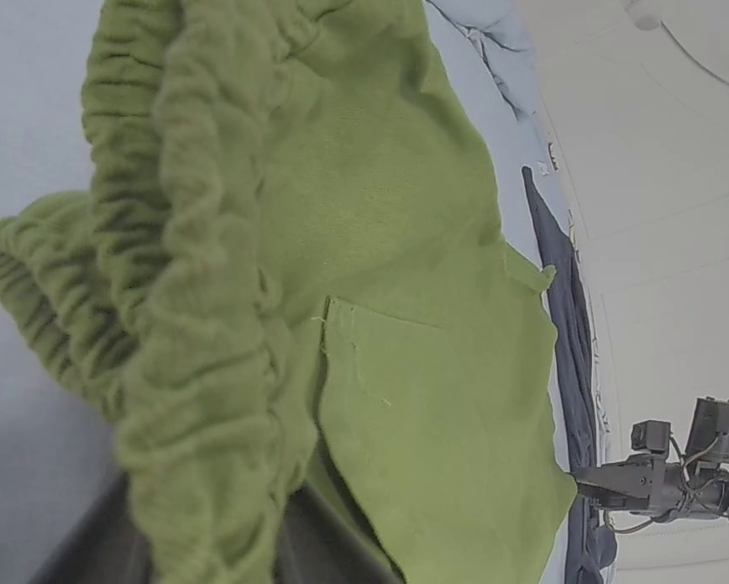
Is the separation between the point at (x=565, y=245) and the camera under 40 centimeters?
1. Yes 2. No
2. No
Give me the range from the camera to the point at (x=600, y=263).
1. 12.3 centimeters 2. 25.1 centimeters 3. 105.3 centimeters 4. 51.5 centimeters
3. 105.3 centimeters
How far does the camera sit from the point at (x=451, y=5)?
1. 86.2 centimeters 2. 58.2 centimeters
2. 58.2 centimeters
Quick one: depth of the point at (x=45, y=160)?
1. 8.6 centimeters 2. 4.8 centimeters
1. 8.6 centimeters
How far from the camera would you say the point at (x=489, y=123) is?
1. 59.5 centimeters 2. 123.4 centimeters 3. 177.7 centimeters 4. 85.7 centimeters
1. 59.5 centimeters
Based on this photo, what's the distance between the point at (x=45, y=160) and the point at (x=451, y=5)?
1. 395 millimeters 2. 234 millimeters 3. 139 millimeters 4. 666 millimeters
4. 666 millimeters
